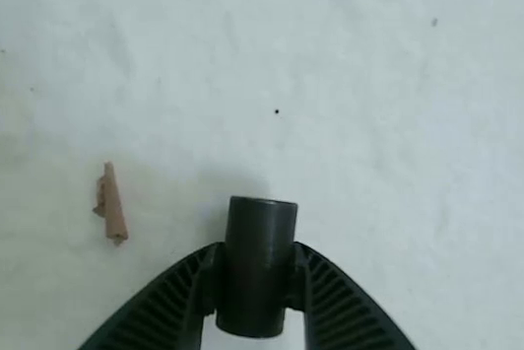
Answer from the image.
Judging by eye, the black sleeve is 114mm from the camera.
Taking its longest dimension, the black sleeve measures about 36mm.
The depth of the small brown scrap is 121mm.
